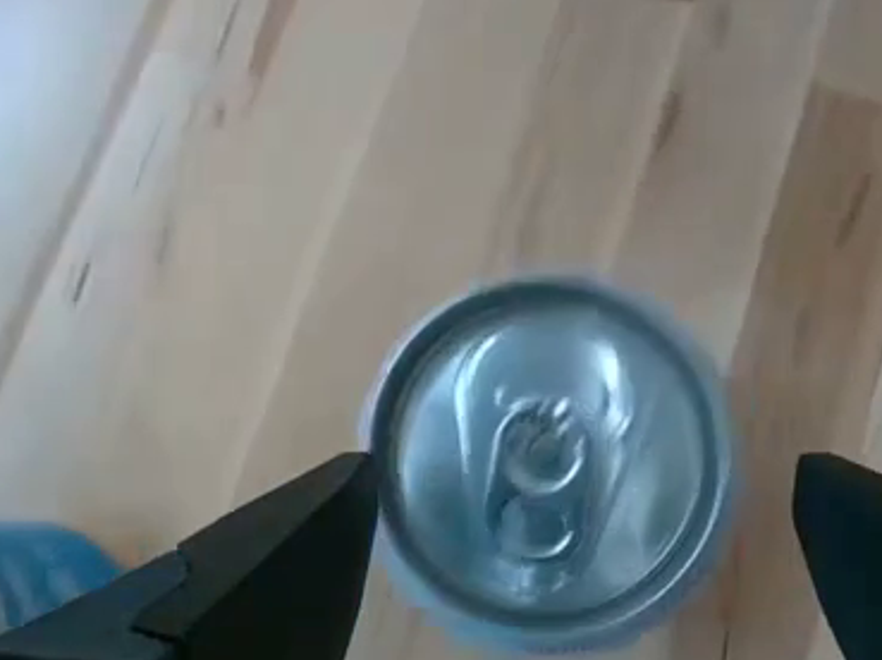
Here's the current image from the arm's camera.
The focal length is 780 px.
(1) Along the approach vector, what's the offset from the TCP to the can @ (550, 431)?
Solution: Roughly 0.4in.
